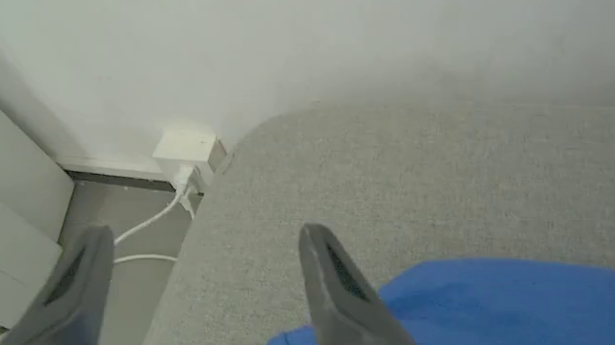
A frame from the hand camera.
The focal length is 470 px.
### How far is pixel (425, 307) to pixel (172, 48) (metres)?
Approx. 0.464 meters

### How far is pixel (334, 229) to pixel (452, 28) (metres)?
Approx. 0.240 meters

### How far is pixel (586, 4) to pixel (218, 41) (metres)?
Approx. 0.347 meters

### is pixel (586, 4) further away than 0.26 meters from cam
Yes

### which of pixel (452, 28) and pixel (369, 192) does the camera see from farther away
Pixel (452, 28)

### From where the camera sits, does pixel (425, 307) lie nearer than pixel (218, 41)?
Yes

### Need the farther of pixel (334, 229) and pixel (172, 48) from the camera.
Pixel (172, 48)

